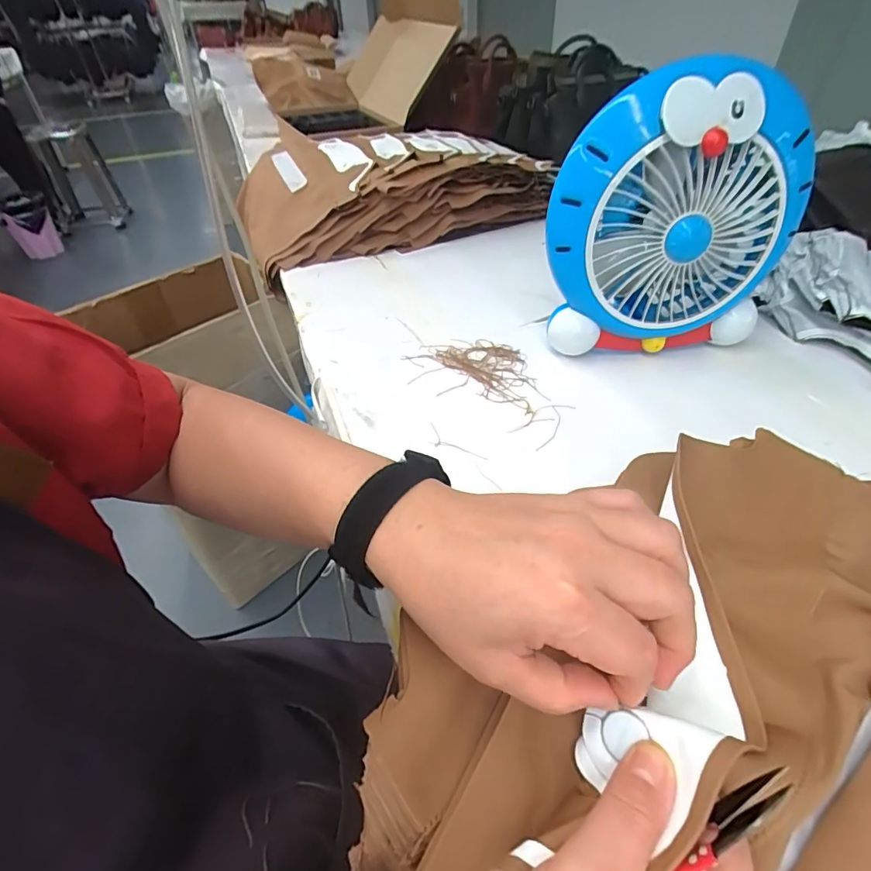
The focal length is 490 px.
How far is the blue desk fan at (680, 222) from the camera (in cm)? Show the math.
Edge pixels: (678, 60), (678, 346)
Real span: about 28.7 cm
Span in the image = 346 - 60 = 286 px
Depth = focal length * real span / span in the image = 490 * 28.7 / 286 = 49.2 cm
